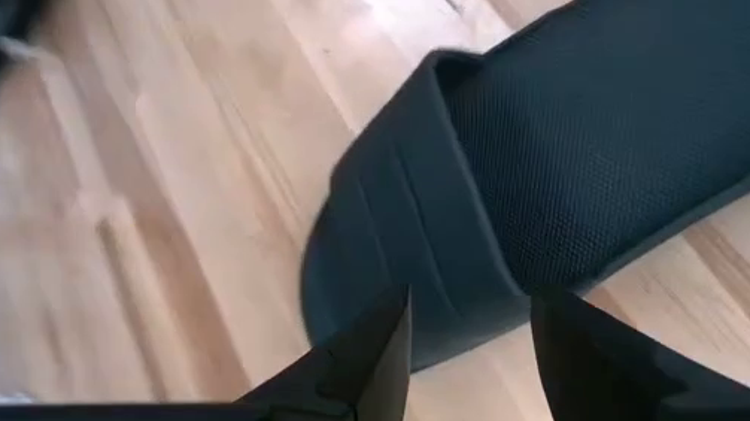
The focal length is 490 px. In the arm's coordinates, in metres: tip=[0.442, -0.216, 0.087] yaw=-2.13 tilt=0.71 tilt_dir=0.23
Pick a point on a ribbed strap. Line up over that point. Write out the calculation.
Ribbed strap: at (437, 233)
Spot straight below the gripper: (518, 299)
Gap right in the image ≈ -0.024 m
Gap up in the image ≈ 0.019 m
Image right, in the arm's axes = (cos(yaw), sin(yaw)) = (cos(-2.13), sin(-2.13)) = (-0.531, -0.848)
Image up, in the arm's axes = (-sin(yaw), cos(yaw)) = (0.848, -0.531)
Move = gap right · image right + gap up · image up = -0.024 · (-0.531, -0.848) + 0.019 · (0.848, -0.531) = (0.029, 0.010) m
Goal = tip + move = (0.442, -0.216) + (0.029, 0.010) = (0.471, -0.206) m
Distance to move = √(0.029² + 0.010²) = 0.031 m
Lined up before the move (within 0.02 m)? 0.031 ≥ 0.02, so no
